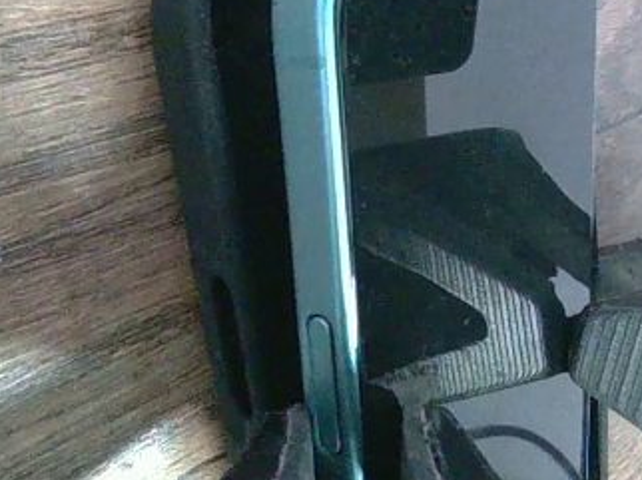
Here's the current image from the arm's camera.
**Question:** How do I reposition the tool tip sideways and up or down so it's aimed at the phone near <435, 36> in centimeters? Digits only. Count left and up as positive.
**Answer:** -1.0, +4.6

